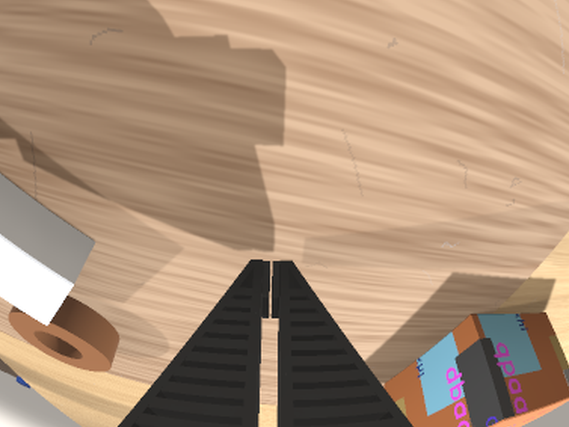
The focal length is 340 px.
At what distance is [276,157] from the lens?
94mm

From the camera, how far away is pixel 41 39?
67mm

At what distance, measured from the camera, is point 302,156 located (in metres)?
0.09

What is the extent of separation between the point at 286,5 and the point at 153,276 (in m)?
0.11

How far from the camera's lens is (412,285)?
0.447ft

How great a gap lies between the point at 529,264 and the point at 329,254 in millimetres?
102

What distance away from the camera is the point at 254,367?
7.5 cm

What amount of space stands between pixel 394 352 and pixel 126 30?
0.20 metres

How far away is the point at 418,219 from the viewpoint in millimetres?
110

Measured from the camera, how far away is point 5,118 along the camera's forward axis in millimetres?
83

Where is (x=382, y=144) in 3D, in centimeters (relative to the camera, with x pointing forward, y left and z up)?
(9.0, -2.7, 1.9)

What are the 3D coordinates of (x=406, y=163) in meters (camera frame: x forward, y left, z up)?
(0.095, -0.036, 0.014)

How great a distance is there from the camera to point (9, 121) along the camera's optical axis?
84 mm

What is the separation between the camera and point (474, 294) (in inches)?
5.72

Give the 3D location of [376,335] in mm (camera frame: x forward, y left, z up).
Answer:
(166, -48, -65)
